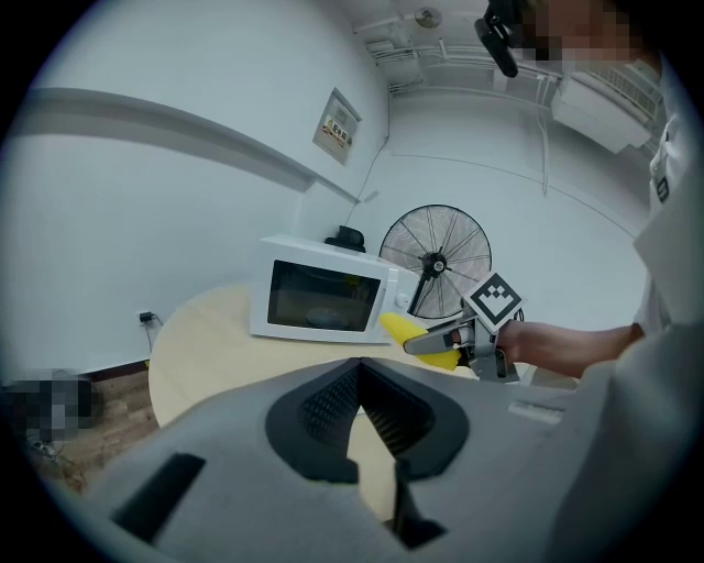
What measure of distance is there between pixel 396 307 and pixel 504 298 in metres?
0.322

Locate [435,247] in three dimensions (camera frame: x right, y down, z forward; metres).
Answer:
(0.556, -0.216, 1.085)

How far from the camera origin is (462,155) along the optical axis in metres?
1.283

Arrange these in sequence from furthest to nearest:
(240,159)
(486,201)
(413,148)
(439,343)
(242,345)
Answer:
(413,148)
(486,201)
(240,159)
(242,345)
(439,343)

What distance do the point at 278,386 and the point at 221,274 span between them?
1265 mm

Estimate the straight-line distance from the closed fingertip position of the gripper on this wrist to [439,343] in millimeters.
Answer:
166

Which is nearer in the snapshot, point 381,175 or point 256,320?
point 256,320

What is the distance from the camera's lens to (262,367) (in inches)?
12.28

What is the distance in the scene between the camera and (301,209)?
4.346ft

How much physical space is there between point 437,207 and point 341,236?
917 mm

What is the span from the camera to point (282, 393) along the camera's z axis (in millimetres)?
65

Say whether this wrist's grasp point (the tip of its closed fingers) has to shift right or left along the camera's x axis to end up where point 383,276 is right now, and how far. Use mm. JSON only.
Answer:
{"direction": "right", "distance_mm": 67}

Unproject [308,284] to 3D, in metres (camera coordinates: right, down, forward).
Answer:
(-0.113, 0.013, 0.394)

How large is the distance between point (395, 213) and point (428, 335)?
5.410ft

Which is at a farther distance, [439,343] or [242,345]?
[242,345]

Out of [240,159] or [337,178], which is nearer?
[240,159]

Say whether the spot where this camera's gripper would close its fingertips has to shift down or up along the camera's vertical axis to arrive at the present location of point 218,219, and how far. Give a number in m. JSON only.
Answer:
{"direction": "up", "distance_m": 0.427}

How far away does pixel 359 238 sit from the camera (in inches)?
68.73

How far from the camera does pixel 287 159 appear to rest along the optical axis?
38.12 inches

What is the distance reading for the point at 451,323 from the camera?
248 mm

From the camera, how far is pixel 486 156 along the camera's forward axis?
1.168 m

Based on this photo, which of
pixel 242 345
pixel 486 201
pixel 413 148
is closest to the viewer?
pixel 242 345

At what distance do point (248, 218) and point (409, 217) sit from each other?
1.105 metres

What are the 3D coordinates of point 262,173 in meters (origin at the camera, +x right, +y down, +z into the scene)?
(-0.646, -0.737, 0.953)

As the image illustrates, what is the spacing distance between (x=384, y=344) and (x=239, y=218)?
3.811ft

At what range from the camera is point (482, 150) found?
1.177m

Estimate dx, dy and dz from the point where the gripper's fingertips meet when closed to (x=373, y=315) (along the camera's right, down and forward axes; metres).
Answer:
(0.044, 0.051, 0.361)
